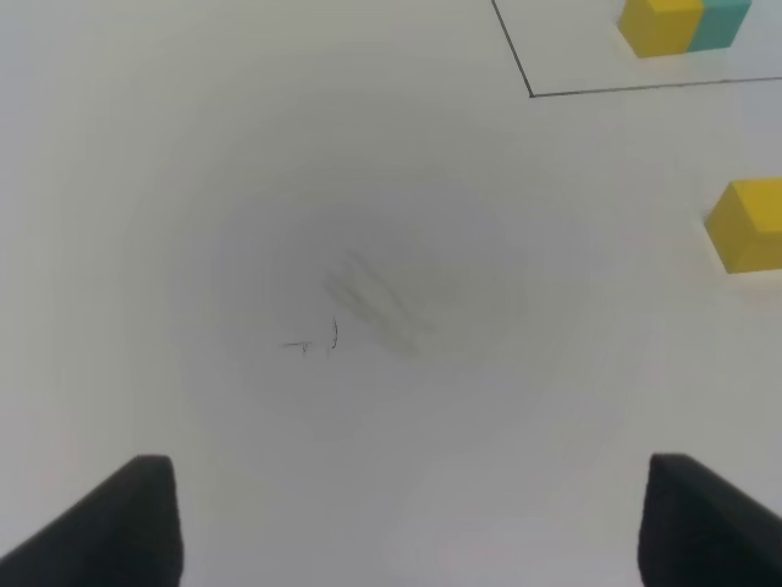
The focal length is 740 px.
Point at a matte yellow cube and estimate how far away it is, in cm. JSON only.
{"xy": [745, 220], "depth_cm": 42.0}
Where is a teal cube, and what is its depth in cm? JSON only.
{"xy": [712, 29], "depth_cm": 55.1}
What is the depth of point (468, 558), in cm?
33.4
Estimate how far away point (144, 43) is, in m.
0.525
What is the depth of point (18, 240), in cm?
42.0
